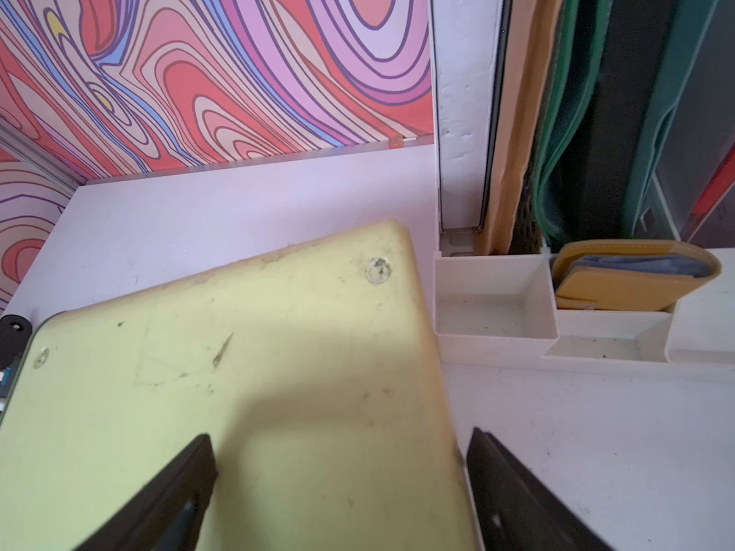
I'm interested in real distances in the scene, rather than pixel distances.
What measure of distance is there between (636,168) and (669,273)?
0.226ft

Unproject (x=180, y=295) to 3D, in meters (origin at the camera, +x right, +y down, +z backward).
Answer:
(-0.086, 0.009, -0.135)

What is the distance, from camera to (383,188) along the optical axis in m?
0.434

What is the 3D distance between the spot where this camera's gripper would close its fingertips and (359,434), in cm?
0.7

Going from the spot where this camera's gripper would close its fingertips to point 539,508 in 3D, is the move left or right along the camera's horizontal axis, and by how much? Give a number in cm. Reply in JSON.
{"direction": "right", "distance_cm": 4.2}

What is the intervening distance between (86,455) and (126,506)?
0.081m

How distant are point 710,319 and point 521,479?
11.92 inches

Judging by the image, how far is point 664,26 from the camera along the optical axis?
129 mm

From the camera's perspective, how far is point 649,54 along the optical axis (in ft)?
0.453

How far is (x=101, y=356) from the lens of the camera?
13.4cm

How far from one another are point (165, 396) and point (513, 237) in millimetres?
270

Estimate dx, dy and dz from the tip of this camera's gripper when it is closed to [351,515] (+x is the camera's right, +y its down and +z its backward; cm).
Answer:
(0.2, 1.1, 1.0)

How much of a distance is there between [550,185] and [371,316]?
0.196 meters

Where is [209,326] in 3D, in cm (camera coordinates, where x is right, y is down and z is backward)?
(-6.6, 2.0, -12.4)

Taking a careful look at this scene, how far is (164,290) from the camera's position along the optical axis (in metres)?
0.141

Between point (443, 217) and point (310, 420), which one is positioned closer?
point (310, 420)

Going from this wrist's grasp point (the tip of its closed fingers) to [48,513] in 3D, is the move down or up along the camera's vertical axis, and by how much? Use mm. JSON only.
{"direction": "down", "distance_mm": 35}

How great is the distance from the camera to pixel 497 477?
0.082 m

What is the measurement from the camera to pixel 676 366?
25.3 centimetres

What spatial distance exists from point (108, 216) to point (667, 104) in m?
0.777

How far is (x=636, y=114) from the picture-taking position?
0.160 meters

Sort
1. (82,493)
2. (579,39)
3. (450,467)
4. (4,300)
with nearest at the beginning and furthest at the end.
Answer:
(450,467), (82,493), (579,39), (4,300)

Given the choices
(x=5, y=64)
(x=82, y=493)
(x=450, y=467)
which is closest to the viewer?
(x=450, y=467)

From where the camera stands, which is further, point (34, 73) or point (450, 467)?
point (34, 73)

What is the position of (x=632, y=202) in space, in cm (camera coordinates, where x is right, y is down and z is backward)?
(16.8, -4.4, -21.0)

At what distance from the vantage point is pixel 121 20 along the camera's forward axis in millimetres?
384

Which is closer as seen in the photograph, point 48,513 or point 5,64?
point 48,513
